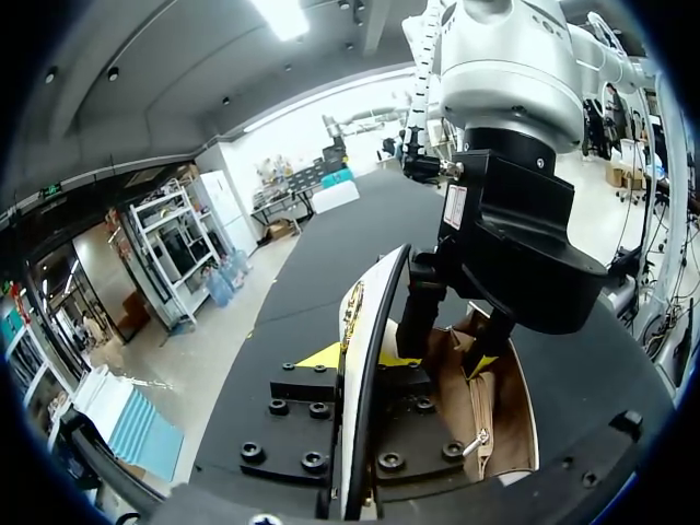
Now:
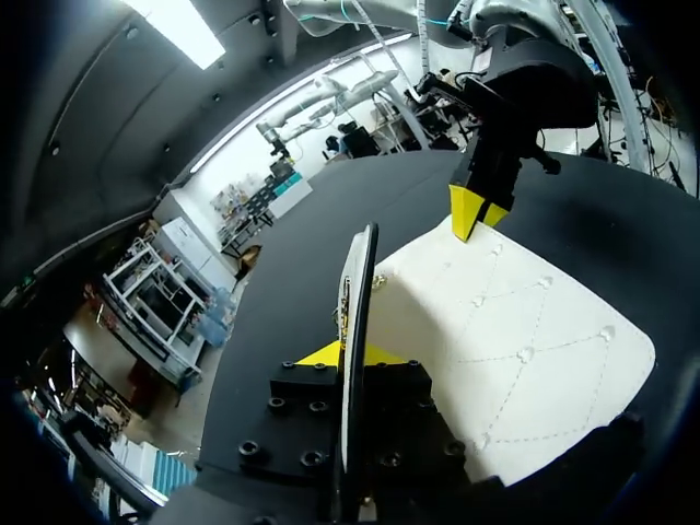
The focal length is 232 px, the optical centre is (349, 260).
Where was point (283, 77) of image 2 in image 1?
[359, 67]
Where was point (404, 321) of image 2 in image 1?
hidden
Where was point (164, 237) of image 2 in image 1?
[200, 185]
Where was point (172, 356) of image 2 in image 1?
[173, 299]
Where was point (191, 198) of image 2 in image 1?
[237, 156]
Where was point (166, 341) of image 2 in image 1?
[172, 284]
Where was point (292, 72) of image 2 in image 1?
[368, 65]
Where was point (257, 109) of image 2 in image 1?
[325, 91]
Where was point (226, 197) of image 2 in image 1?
[272, 165]
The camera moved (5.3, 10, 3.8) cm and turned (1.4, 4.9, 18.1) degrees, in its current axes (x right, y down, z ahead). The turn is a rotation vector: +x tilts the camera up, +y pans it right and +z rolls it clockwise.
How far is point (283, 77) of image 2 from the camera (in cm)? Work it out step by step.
In image 1: (359, 67)
Lens distortion: too large to triangulate
Depth ~ 407.5 cm
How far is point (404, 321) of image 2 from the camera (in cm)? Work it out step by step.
In image 1: hidden, so can't triangulate
Depth ~ 14.0 cm
